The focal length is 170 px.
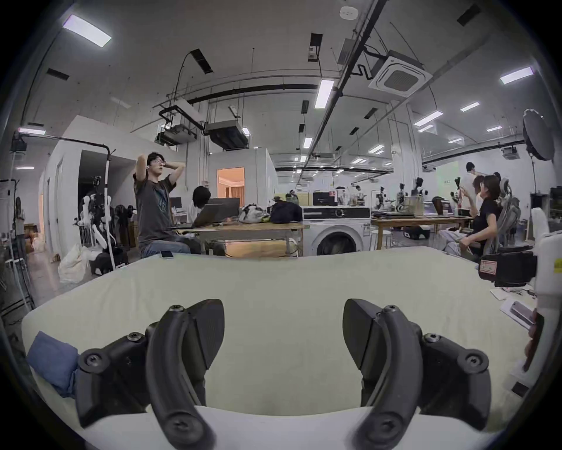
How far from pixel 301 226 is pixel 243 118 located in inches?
298.08

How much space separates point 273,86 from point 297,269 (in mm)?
4042

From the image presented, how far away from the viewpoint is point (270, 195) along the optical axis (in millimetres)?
6964

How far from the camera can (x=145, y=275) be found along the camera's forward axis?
1.966 feet

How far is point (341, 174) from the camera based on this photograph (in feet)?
25.844

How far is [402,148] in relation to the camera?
4905mm

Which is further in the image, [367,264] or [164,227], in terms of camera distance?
[164,227]

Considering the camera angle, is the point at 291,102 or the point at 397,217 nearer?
the point at 397,217

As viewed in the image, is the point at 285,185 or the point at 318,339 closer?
the point at 318,339

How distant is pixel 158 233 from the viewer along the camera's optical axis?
1181 mm

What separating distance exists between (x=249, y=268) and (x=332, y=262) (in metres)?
0.443

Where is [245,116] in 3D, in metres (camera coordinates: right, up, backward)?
(-1.623, 4.933, -6.381)

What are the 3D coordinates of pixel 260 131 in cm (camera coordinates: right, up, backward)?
(-103.7, 468.8, -746.1)

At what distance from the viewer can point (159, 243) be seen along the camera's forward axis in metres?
1.103

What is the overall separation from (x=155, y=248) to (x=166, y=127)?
16.980 ft

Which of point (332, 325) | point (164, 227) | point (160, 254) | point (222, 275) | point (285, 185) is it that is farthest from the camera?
point (285, 185)

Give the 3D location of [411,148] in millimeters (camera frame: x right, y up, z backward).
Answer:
(5106, 3005, -4754)

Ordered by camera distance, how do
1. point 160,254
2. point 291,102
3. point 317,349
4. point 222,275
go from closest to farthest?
point 317,349 → point 222,275 → point 160,254 → point 291,102

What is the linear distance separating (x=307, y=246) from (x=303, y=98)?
6658 millimetres

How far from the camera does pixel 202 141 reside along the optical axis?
17.426ft

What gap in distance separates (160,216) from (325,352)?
153.6cm

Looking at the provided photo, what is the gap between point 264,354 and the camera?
0.278 meters

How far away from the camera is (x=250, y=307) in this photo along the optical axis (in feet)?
1.505
